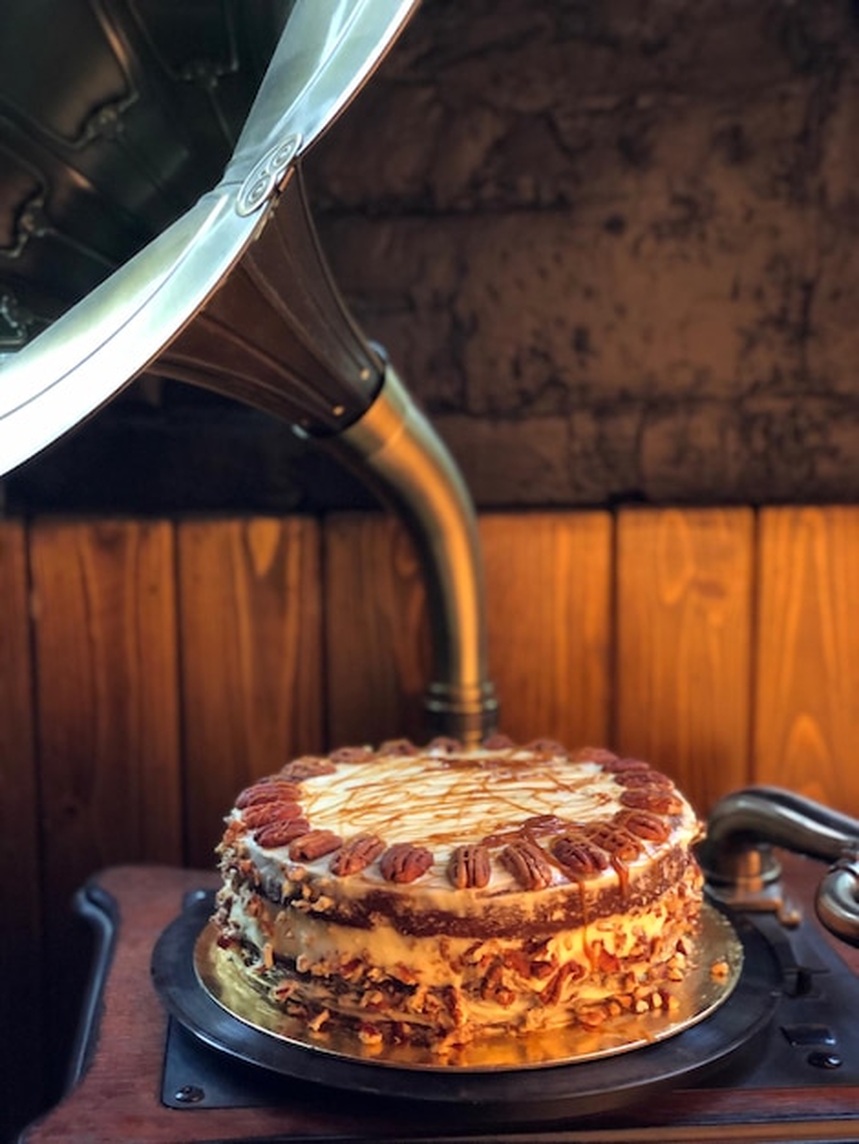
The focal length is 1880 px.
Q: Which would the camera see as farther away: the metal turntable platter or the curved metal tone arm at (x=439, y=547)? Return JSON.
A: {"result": "curved metal tone arm"}
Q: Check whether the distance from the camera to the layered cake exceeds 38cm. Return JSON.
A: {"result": true}
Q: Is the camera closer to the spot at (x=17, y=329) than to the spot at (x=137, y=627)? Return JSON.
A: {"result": true}
